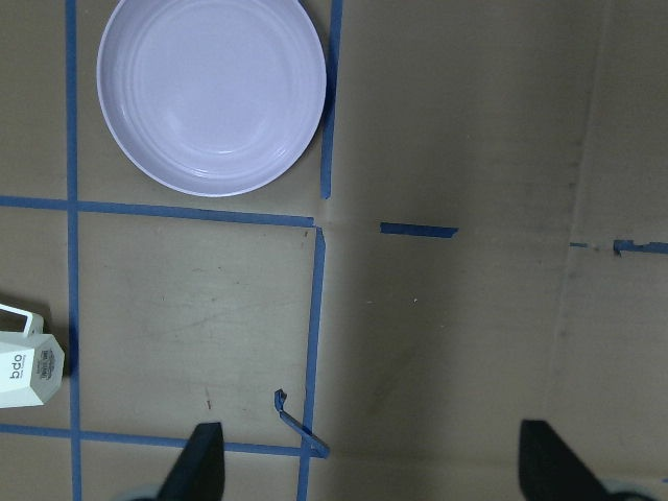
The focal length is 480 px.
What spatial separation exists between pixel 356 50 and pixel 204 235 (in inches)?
8.78

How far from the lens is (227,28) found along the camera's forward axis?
1.415ft

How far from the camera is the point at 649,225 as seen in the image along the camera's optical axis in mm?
459

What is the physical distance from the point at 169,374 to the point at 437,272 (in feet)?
0.94

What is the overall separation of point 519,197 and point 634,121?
12.4 cm

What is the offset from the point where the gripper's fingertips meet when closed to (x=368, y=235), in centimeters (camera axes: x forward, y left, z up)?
(30.3, -1.7, 7.2)

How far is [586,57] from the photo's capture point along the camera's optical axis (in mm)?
435

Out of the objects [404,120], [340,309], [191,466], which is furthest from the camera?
[340,309]

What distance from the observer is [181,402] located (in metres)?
0.49

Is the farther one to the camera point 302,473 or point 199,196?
point 302,473

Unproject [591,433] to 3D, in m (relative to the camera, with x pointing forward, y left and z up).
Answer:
(0.495, -0.260, -0.189)

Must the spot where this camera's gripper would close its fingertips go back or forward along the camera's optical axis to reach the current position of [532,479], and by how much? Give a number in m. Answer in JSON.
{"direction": "back", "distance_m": 0.024}

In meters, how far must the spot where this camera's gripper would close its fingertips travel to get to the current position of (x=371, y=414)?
0.35

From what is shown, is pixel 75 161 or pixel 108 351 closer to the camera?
pixel 75 161

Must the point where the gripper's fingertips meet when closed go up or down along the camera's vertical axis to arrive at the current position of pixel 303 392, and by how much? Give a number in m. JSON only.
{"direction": "down", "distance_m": 0.087}

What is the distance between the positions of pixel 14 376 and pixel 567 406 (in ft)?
1.73

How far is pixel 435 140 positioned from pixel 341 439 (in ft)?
1.03

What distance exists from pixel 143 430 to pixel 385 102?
1.345 feet

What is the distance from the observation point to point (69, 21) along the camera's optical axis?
1.428 ft

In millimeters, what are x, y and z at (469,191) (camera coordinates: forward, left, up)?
(456, -123, 55)

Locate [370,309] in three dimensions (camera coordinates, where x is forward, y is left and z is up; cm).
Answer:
(47.6, -3.1, -5.9)

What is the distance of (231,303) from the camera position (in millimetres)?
477

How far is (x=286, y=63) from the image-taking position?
0.43 meters

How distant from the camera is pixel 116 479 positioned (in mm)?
511

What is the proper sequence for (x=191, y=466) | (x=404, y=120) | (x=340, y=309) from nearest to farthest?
(x=191, y=466)
(x=404, y=120)
(x=340, y=309)

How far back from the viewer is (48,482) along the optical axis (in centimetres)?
51.3

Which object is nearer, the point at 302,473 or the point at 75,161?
the point at 75,161
